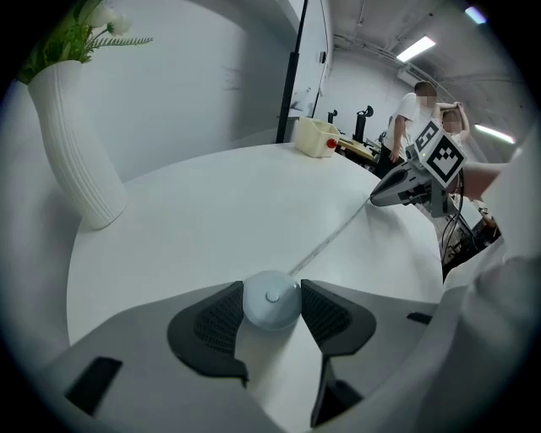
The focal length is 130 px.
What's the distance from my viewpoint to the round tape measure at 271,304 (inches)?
3.2 in
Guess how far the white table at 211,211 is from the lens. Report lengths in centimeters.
16.8 cm
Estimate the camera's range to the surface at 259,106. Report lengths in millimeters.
753 mm
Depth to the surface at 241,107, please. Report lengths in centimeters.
62.3 cm
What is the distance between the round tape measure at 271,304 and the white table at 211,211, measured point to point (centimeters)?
13.9 cm
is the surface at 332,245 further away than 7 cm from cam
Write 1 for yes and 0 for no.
1
